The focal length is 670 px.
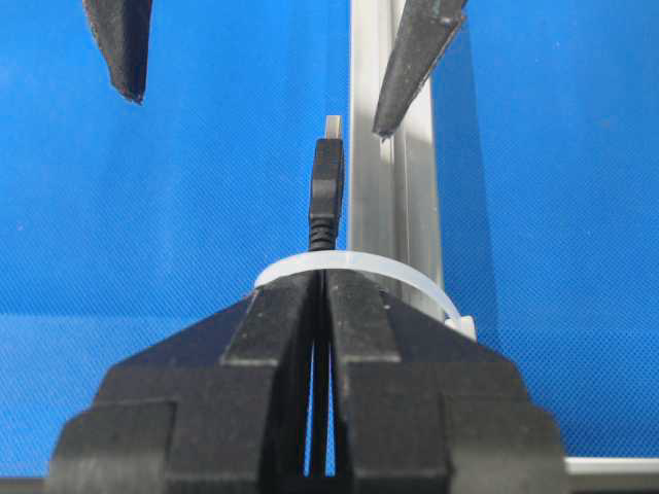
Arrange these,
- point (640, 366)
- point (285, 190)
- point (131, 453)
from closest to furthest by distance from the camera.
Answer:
point (131, 453), point (640, 366), point (285, 190)

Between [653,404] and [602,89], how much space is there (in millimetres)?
137

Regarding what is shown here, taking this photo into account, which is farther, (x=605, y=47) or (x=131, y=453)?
(x=605, y=47)

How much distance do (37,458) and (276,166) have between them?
13.7 cm

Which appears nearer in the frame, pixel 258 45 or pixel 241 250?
pixel 241 250

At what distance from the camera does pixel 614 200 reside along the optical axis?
25.6cm

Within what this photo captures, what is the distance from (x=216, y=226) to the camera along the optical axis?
0.258m

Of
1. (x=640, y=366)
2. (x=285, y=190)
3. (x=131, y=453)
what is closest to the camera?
(x=131, y=453)

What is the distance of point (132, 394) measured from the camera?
0.077 m

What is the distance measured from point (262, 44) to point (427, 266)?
14.8cm

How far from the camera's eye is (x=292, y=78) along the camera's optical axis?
11.62 inches

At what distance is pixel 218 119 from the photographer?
28.5 cm

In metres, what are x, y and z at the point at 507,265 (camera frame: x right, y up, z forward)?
(0.067, -0.003, 0.245)

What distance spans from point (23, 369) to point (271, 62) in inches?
6.50

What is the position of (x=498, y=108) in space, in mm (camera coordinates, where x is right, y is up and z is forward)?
(73, 62, 281)

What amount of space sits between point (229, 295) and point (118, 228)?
2.15 inches

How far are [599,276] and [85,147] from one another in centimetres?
21.0

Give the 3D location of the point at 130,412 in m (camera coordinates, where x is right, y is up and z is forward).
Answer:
(-0.021, -0.017, 0.073)

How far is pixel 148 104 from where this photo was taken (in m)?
0.292

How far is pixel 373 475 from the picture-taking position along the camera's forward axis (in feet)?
0.216

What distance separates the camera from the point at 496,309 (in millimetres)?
237

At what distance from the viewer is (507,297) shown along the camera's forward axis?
9.40 inches

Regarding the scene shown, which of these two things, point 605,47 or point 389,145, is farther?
point 605,47
